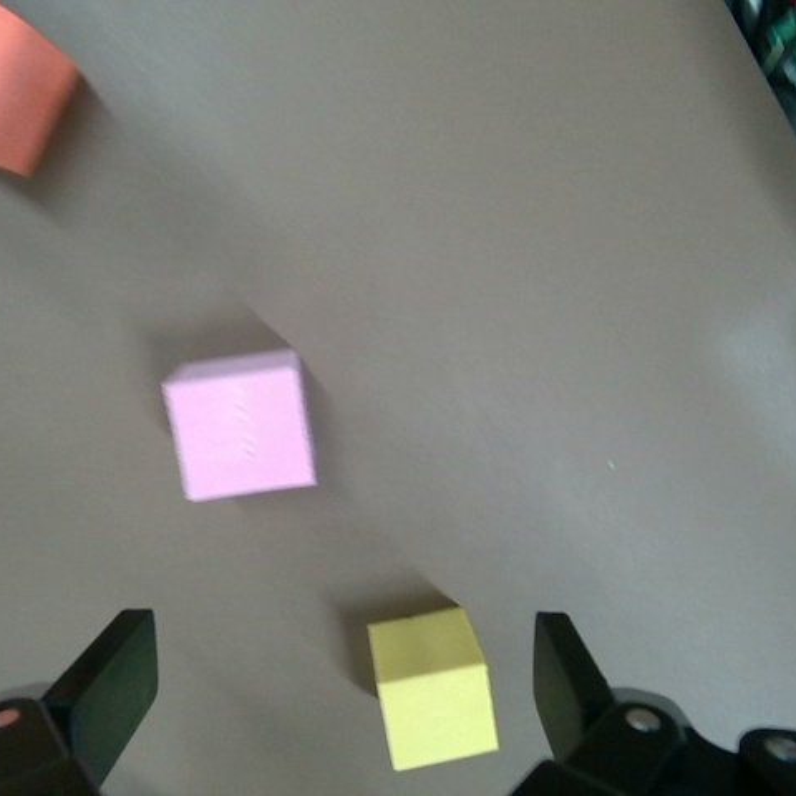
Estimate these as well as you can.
Prompt: Using only one horizontal arrow key, which one, left or right, walks a crosshair from the yellow block at 433,680 onto the pink block at 237,407?
Response: left

Prompt: If something is placed just left of the pink block at 237,407 in the picture, is it on the side of the pink block at 237,407 that faces the yellow block at 433,680?
Response: no

